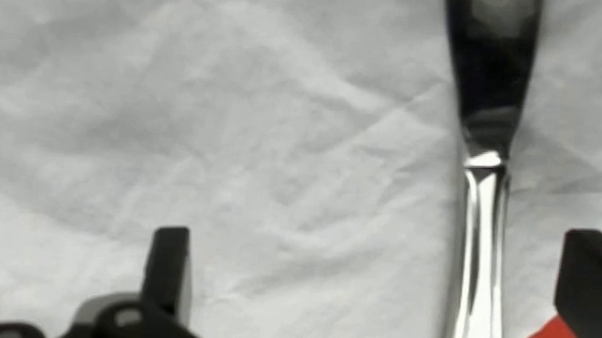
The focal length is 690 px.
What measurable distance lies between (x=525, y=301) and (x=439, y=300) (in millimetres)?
23

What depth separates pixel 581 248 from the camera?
155mm

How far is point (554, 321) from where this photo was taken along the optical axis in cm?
19.2

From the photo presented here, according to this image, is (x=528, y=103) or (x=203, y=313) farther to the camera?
(x=203, y=313)

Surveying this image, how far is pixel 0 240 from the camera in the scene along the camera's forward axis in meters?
0.172

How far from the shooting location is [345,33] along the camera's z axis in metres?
0.147

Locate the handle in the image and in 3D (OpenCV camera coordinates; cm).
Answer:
(479, 274), at (4.5, 2.7, 17.9)

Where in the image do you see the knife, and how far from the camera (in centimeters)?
(490, 130), 15.8 centimeters

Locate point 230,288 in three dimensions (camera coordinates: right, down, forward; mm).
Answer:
(-19, 32, 181)

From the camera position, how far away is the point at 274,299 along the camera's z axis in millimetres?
183

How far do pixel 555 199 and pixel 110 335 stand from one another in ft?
0.367

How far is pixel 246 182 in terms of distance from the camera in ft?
0.540

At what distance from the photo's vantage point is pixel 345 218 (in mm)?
171

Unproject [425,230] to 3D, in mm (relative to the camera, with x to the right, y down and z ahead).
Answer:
(31, 15, 173)

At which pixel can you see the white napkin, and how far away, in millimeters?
(20, 125), 155 millimeters

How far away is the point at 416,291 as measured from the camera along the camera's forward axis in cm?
18.3

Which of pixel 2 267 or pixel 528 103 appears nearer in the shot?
pixel 528 103

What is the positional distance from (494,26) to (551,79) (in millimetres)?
18

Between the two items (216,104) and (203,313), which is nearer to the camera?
(216,104)

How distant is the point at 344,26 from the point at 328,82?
0.52 inches
